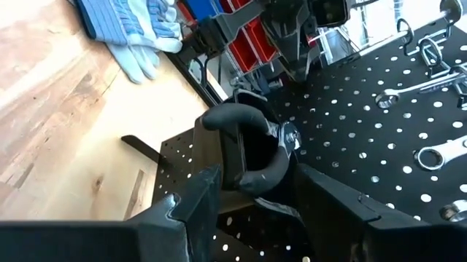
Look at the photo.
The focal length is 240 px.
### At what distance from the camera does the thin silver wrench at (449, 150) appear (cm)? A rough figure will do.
18cm.

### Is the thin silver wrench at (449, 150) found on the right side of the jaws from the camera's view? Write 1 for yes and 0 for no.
1

